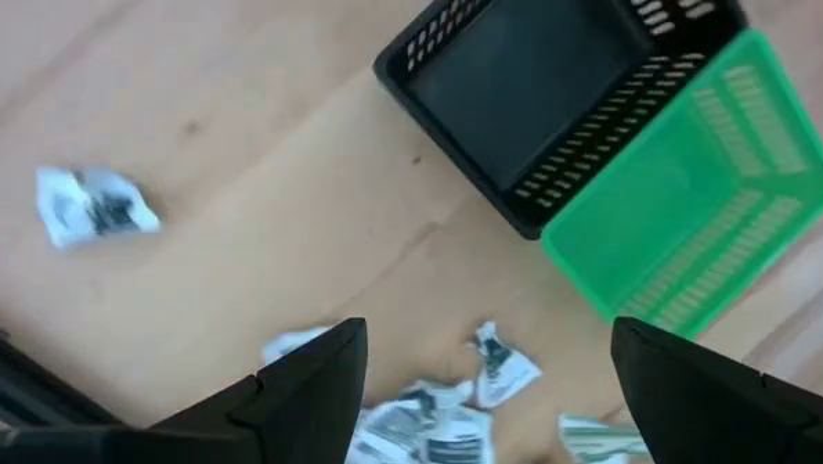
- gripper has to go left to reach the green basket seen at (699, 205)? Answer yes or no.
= no
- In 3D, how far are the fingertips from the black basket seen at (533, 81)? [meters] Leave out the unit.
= 0.187
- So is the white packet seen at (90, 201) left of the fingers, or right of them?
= left
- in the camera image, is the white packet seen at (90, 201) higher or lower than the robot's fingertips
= higher
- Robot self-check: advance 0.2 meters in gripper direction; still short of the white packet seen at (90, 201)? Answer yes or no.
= no
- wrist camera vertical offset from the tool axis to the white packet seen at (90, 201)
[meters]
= up 0.006
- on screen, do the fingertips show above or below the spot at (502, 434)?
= above
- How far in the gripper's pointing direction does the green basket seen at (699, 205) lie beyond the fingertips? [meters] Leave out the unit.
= 0.190
